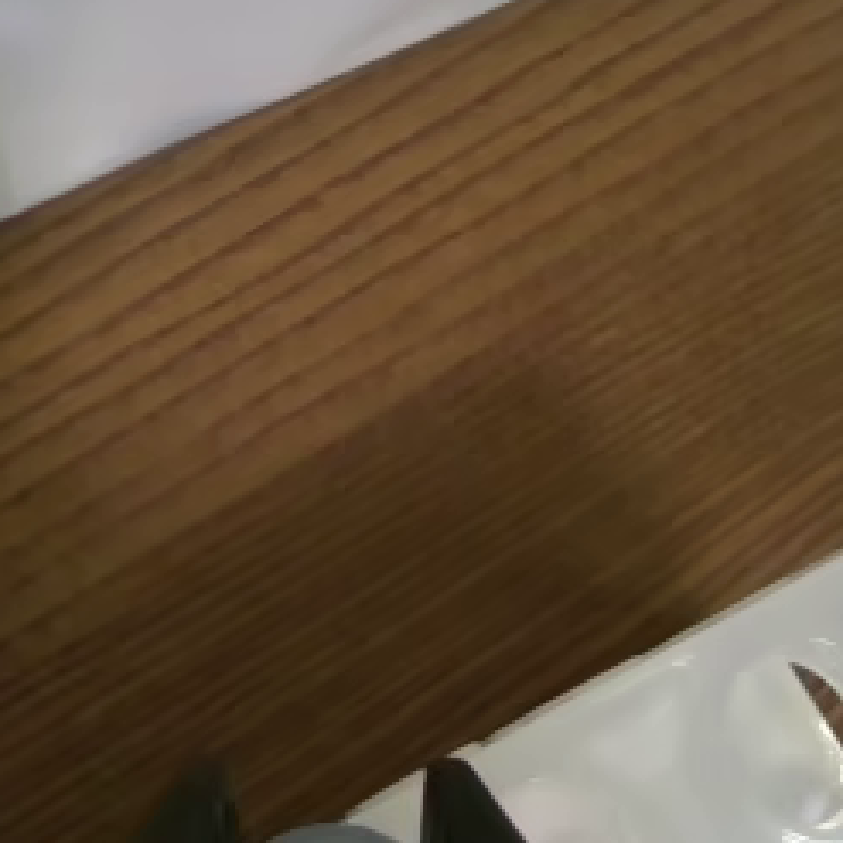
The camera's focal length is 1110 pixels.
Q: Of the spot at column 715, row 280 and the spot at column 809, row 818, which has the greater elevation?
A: the spot at column 809, row 818
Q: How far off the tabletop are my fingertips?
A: about 4.1 in
